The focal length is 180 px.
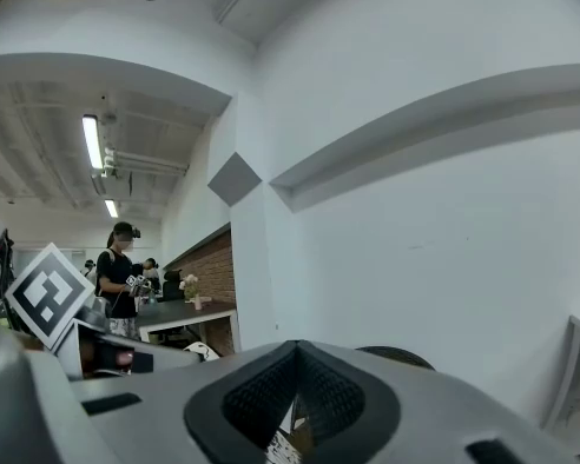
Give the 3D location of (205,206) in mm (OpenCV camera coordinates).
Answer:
(-887, -281, 1795)

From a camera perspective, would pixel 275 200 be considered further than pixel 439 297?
Yes

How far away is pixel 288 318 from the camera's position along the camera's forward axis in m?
0.807

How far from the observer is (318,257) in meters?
0.844

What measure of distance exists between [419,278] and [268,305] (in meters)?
0.660

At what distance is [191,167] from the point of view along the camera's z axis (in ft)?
8.168

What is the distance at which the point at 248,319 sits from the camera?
3.060ft

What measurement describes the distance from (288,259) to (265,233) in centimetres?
17.7

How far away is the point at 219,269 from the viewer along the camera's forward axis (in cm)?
175.2

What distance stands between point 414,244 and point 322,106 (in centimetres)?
67.6

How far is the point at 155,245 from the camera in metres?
4.825

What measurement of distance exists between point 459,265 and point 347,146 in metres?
0.602

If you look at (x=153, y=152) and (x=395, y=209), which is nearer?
(x=395, y=209)

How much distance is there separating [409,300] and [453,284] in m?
0.162

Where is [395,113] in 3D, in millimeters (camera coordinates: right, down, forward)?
(344, -406, 494)

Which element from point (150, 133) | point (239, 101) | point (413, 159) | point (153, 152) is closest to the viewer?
point (413, 159)

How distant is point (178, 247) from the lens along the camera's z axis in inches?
108.12

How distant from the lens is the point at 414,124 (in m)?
0.534

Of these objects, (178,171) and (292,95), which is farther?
(178,171)

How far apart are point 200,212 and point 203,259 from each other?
640mm

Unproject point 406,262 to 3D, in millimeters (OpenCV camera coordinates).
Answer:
(417, 99, 561)

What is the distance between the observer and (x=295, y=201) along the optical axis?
99.6 centimetres

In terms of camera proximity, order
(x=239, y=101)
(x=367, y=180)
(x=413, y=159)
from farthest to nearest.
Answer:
1. (x=239, y=101)
2. (x=367, y=180)
3. (x=413, y=159)
